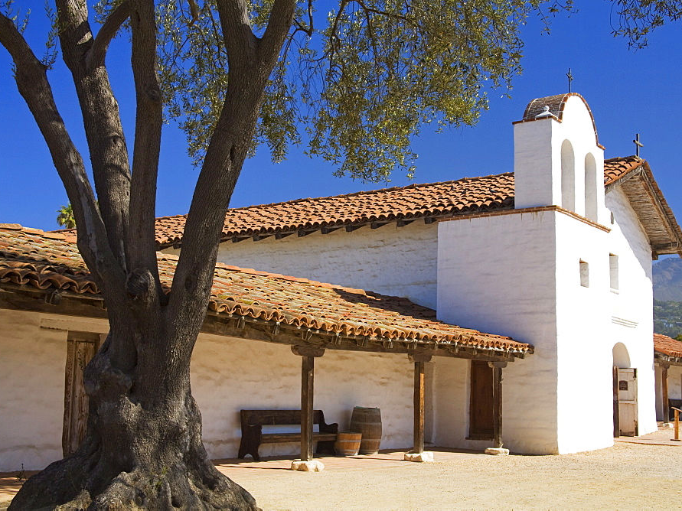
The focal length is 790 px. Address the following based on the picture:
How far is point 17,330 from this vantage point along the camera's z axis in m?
9.36

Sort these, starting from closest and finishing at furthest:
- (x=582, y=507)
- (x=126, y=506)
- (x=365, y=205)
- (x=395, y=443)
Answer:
(x=126, y=506) → (x=582, y=507) → (x=395, y=443) → (x=365, y=205)

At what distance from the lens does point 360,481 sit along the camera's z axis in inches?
391

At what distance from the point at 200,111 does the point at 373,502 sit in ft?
17.4

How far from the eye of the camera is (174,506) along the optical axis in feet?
20.4

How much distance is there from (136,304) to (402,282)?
432 inches

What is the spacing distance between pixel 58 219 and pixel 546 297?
17091 millimetres

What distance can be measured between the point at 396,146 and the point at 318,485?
14.4 ft

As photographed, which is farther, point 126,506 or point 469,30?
point 469,30

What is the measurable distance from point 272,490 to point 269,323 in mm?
2124

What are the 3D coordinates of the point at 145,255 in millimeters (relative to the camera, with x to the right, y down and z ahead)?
(-1600, 3, 6481)

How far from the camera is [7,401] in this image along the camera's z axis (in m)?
9.18

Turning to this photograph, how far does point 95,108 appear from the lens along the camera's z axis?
22.8ft

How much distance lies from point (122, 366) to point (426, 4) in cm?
581

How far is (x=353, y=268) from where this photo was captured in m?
17.3

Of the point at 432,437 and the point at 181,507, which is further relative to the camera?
the point at 432,437

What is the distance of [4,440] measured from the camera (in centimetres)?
912

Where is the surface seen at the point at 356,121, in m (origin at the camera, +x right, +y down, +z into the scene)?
(0.20, -1.75, 10.26)

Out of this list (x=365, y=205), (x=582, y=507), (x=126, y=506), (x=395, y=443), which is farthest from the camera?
(x=365, y=205)

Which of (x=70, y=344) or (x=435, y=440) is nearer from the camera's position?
(x=70, y=344)

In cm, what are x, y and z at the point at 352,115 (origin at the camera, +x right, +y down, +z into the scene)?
(15, -181, 1024)

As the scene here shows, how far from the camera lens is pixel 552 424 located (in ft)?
47.0

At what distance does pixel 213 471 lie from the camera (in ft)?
22.0
